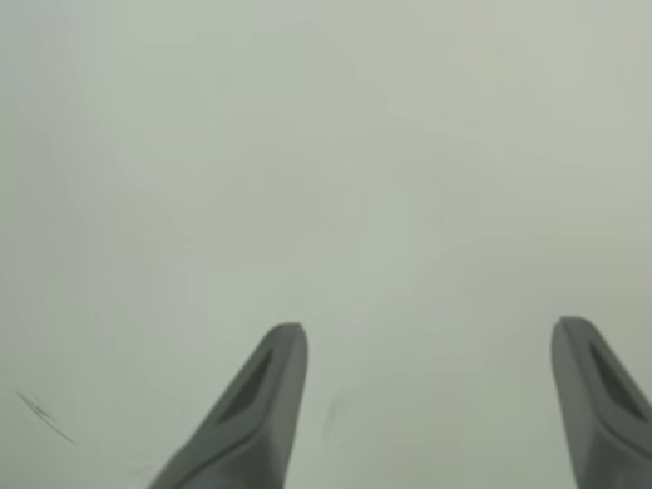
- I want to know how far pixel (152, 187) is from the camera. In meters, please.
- 0.416 m or so.
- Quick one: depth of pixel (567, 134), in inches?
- Looks like 12.9 in.
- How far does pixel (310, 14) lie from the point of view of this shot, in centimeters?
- The camera is 34.1 cm from pixel (310, 14).
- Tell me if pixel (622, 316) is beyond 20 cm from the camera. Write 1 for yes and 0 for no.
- 1
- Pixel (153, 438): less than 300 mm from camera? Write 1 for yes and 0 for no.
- 0
